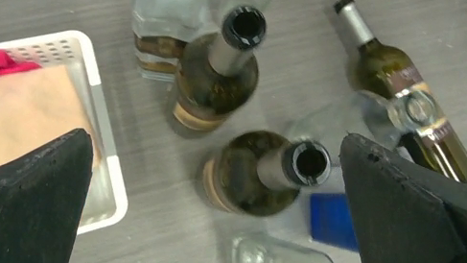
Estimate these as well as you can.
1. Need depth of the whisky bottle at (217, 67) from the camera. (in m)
0.315
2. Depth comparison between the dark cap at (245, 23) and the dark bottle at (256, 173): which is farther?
dark bottle
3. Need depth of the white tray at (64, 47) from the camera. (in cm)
47.2
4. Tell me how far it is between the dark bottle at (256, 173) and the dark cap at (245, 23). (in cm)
11.7
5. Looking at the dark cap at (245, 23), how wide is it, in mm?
27
